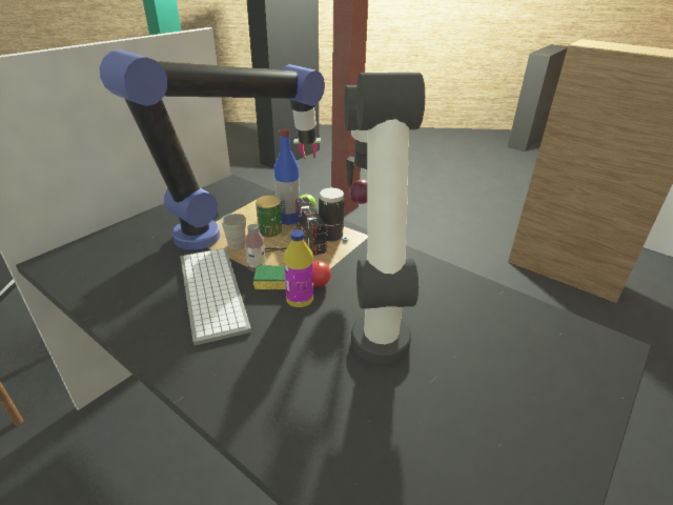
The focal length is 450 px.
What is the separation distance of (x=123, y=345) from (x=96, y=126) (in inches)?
27.38

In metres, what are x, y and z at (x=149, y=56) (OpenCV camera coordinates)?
(-0.568, -0.597, 1.382)

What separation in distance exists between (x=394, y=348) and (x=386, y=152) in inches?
16.46

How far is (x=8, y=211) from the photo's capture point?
1.232 m

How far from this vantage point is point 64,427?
158.4 cm

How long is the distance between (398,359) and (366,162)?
1.632ft

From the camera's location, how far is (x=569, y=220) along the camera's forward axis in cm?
215.2

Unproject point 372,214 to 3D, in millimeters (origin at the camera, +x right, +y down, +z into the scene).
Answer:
(70, -74, 880)

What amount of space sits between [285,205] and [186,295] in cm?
43.7

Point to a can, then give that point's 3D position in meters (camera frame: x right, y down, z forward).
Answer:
[268, 216], at (-0.203, -0.108, 1.357)

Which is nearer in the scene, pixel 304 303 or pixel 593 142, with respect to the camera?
pixel 304 303

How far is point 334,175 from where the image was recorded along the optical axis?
276.4 cm

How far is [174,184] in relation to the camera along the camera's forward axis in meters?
1.228

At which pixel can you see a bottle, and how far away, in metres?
[255, 247], 1.210 metres

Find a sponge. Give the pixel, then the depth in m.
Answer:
[269,277], 1.181 m

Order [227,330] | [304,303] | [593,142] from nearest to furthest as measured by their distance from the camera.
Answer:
1. [227,330]
2. [304,303]
3. [593,142]

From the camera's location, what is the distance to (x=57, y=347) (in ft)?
4.888

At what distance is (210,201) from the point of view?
4.277ft

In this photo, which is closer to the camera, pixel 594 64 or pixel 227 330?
pixel 227 330

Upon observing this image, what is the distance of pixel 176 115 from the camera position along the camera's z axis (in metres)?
1.524

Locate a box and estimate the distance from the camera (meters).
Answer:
(311, 225), 1.284 meters
